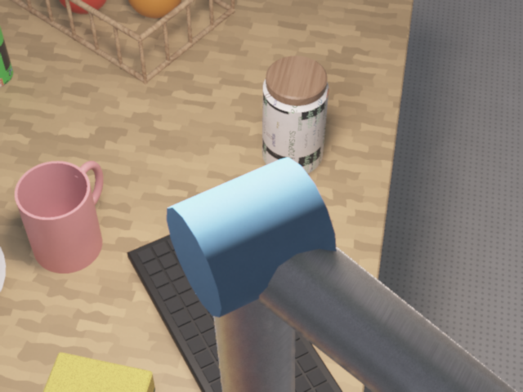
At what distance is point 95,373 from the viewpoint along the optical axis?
3.071 ft

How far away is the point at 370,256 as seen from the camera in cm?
107.7

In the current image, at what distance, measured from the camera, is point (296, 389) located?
95.3 centimetres

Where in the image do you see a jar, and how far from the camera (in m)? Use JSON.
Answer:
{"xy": [294, 111], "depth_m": 1.049}

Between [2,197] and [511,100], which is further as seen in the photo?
[511,100]

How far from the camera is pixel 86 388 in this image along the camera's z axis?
36.45 inches

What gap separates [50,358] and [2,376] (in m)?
0.053

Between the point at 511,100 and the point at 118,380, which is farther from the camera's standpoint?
the point at 511,100

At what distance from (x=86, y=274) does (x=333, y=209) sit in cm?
31.0

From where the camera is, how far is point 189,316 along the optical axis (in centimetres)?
100.9

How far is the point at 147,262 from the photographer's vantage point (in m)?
1.052

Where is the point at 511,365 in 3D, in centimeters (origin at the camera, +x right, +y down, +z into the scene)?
(46.3, 31.5, 168.1)

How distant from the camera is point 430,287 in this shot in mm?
1783

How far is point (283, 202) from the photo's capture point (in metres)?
0.459

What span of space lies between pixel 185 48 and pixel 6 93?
254mm

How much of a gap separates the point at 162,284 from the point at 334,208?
9.37 inches

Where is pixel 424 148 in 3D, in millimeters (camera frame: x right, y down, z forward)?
(361, -106, 2004)

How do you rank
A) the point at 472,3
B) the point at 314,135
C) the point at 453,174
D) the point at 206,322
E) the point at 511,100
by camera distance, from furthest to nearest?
the point at 472,3, the point at 511,100, the point at 453,174, the point at 314,135, the point at 206,322
